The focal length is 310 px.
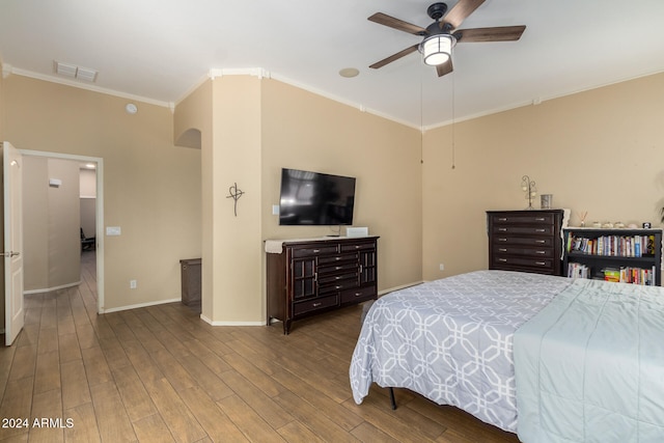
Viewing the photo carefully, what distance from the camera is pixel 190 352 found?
298cm

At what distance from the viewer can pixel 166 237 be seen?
4.78 metres

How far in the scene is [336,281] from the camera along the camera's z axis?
153 inches

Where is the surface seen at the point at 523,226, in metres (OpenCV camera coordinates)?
(2.64, 0.07, 4.29)

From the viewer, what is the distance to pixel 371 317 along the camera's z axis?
6.77 ft

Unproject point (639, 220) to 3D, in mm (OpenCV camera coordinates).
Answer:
(3818, -13, 3850)

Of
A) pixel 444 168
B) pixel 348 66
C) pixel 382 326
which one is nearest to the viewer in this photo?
pixel 382 326

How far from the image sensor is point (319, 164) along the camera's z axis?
437 centimetres

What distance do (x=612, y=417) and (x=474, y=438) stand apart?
2.52ft

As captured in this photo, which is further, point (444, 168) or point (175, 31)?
point (444, 168)

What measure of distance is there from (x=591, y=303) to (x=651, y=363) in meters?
0.83

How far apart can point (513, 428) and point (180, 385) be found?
88.2 inches

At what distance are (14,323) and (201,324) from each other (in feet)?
5.92

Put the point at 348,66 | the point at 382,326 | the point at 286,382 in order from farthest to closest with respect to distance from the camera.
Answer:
1. the point at 348,66
2. the point at 286,382
3. the point at 382,326

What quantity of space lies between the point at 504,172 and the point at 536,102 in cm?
109

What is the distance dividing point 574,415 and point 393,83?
3886mm

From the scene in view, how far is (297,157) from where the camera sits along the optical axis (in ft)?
13.5

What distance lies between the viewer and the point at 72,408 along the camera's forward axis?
2.10 m

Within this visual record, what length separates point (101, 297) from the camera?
164 inches

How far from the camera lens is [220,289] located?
147 inches

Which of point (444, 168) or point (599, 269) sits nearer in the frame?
point (599, 269)

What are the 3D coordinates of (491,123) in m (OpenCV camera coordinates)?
(2.64, -1.61, 5.13)

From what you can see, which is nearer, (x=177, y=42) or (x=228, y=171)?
(x=177, y=42)
